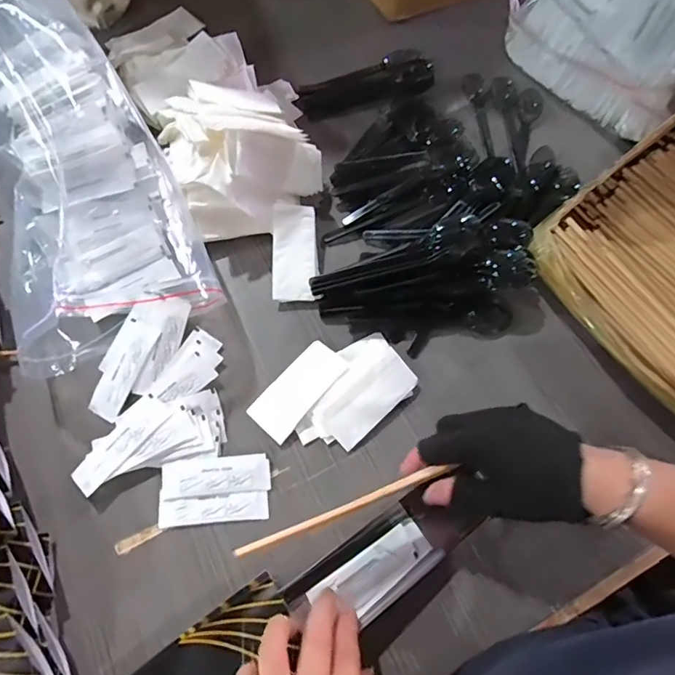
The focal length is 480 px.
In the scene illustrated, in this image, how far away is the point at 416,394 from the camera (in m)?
0.471

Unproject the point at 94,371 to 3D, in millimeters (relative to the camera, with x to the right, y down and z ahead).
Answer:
(-231, 32, 447)

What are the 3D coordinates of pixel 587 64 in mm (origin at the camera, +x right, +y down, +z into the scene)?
(296, -325, 571)

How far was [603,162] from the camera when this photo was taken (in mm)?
617

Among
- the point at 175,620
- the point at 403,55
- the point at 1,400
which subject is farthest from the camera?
the point at 403,55

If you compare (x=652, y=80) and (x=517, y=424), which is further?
(x=652, y=80)

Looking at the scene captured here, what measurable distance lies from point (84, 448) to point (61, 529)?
65 mm

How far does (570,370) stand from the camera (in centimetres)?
50.0

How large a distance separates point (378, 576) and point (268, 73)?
59.5cm

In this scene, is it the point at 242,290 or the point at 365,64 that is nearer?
the point at 242,290

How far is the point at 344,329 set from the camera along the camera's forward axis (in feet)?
1.568

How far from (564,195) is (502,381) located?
0.763 feet

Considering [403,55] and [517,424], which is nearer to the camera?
[517,424]

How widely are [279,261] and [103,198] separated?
7.14 inches

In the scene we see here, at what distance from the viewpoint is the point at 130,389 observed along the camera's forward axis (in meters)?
0.435

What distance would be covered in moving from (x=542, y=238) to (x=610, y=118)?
23.9cm

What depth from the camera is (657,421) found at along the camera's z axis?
48.2 cm

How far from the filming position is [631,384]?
0.487 m

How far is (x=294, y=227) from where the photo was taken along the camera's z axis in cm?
48.8

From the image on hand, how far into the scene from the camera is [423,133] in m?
0.553

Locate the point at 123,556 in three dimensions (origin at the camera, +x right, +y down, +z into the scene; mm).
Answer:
(-177, 179, 400)

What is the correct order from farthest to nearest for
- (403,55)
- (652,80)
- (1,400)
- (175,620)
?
(403,55)
(652,80)
(1,400)
(175,620)

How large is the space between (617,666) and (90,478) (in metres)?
0.375
